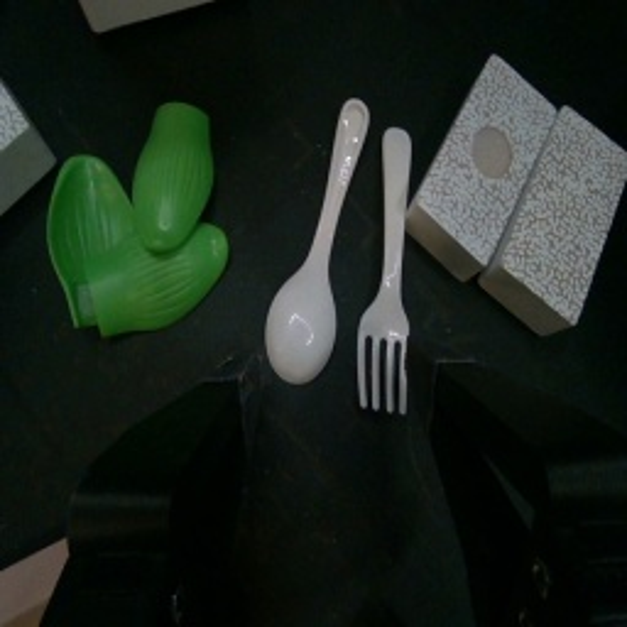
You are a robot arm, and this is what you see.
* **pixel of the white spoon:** (314, 290)
